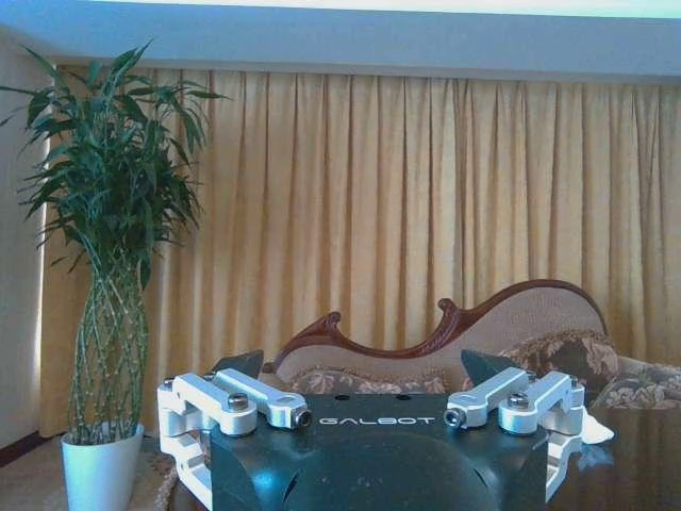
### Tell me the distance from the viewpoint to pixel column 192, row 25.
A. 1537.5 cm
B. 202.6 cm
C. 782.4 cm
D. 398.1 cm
B.

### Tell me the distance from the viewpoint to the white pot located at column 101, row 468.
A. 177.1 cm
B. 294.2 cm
A.

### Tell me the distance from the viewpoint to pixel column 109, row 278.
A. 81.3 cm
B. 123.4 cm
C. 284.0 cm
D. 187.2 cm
D.

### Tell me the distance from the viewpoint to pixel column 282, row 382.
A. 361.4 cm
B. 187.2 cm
B.

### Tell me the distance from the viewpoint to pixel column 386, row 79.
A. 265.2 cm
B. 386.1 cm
A.

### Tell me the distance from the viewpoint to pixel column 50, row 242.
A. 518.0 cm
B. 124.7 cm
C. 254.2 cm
C.

